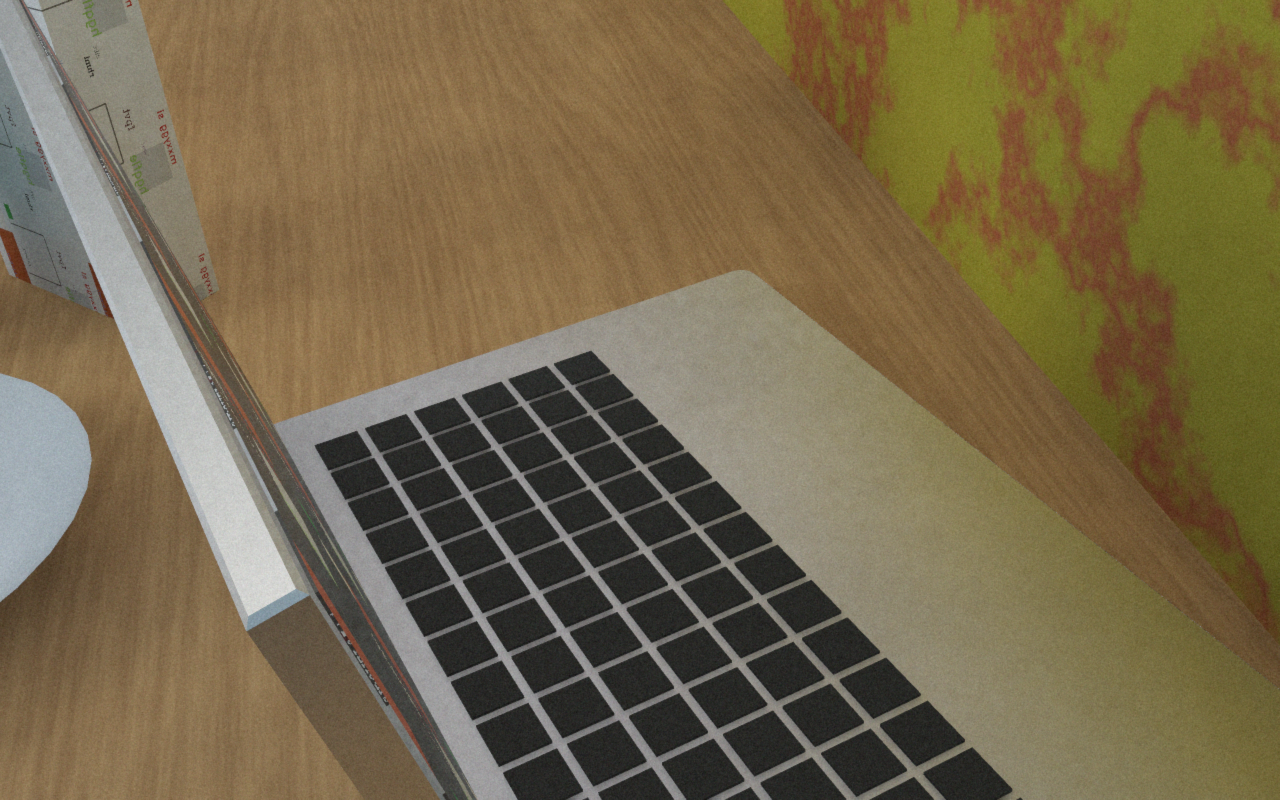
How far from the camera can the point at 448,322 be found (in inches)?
22.88

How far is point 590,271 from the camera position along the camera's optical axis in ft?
1.996

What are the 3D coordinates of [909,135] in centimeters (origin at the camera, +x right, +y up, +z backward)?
(12.0, 11.8, -61.2)

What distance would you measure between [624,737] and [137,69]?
343 millimetres

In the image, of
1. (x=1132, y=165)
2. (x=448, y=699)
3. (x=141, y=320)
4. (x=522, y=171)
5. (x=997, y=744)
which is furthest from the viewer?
(x=522, y=171)

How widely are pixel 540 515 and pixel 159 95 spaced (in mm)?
252

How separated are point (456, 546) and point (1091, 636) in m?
0.196

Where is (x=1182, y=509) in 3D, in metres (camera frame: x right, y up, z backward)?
(0.175, -0.035, -0.443)

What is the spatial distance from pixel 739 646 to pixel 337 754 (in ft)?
0.782

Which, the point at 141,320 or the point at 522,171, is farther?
the point at 522,171

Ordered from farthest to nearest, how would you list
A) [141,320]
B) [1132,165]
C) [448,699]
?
[1132,165] → [448,699] → [141,320]

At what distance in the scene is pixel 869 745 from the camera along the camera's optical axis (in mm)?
367

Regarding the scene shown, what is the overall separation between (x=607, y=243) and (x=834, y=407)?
6.90 inches

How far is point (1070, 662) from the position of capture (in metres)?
0.388

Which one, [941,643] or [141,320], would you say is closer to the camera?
[141,320]

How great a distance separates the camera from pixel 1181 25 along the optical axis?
1.295 feet

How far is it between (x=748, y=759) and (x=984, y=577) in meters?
0.101

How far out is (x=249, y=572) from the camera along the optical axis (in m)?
0.162

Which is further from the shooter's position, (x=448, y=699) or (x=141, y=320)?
(x=448, y=699)

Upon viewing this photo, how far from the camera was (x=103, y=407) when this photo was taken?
546 mm

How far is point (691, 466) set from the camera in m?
0.470

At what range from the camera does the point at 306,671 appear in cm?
16.3

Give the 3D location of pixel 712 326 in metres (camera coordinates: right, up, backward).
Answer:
(0.029, 0.029, -0.543)
